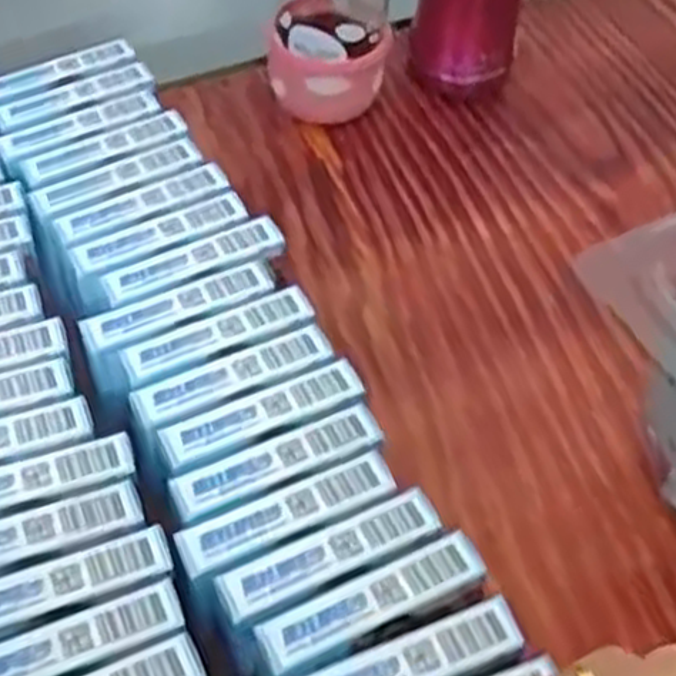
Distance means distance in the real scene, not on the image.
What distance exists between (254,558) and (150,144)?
0.825 feet

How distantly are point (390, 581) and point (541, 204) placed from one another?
308 millimetres

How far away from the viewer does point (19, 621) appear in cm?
39.1

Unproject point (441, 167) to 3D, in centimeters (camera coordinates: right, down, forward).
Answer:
(6.5, -10.8, 66.6)

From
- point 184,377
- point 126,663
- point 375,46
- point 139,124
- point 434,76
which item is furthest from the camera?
point 434,76

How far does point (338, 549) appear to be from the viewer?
0.42 meters

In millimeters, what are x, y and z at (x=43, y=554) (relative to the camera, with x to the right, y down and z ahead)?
(-114, 84, 409)

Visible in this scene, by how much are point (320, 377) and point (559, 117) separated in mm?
316

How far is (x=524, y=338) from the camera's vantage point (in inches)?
22.74

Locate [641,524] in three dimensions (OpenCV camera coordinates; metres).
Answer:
(0.144, 0.088, 0.509)

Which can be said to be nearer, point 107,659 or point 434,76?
point 107,659

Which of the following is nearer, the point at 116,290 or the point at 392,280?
the point at 116,290

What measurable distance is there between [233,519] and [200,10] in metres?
0.73

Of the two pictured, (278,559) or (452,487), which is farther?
(452,487)

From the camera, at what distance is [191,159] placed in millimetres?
558

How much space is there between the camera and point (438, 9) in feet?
2.20

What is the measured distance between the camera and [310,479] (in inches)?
17.21

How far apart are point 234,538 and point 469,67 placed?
0.40 metres

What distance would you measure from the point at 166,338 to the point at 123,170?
0.12m

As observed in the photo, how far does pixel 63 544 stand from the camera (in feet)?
1.35

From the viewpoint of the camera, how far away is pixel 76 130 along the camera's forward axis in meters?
0.57

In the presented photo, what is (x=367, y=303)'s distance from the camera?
23.28 inches

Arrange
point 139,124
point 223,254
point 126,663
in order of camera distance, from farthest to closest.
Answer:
point 139,124 → point 223,254 → point 126,663
